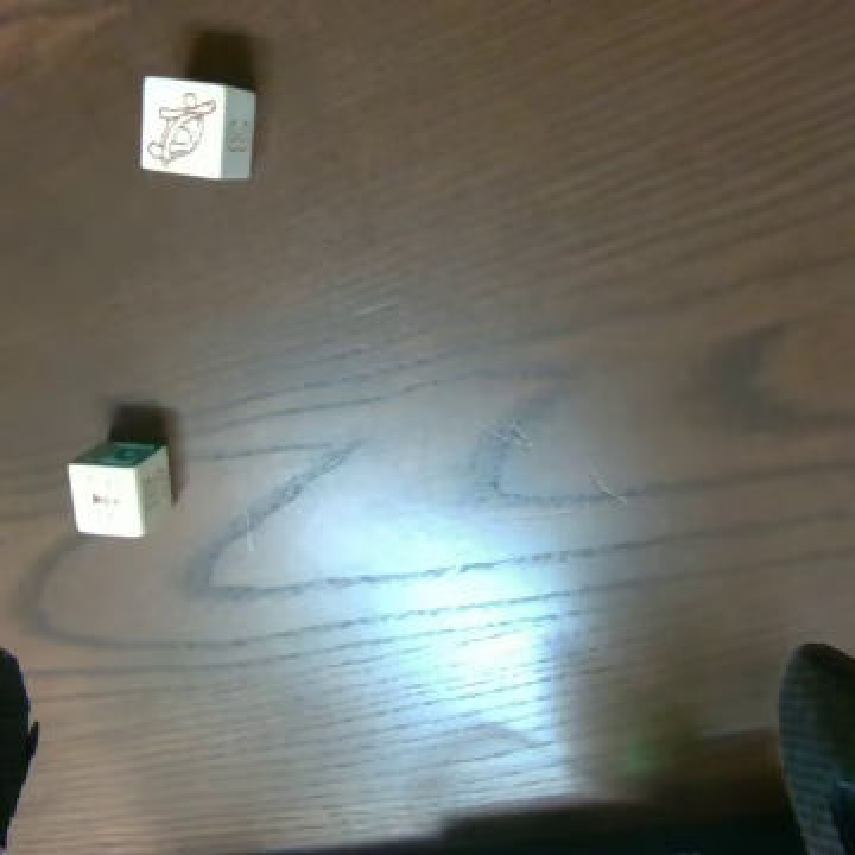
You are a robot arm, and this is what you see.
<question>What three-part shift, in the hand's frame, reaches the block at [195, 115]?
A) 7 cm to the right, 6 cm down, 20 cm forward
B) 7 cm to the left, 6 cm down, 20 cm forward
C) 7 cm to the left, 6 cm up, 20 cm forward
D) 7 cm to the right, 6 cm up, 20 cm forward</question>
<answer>C</answer>
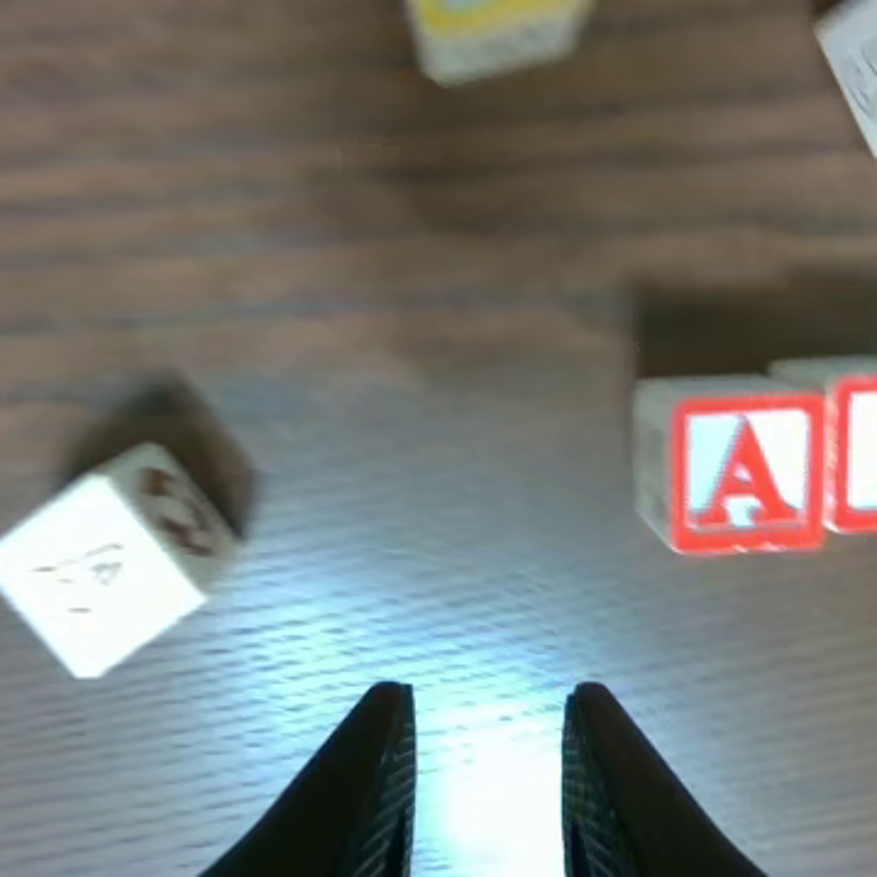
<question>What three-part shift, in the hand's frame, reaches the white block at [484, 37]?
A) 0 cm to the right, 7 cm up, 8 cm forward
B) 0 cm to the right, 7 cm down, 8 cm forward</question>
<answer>A</answer>
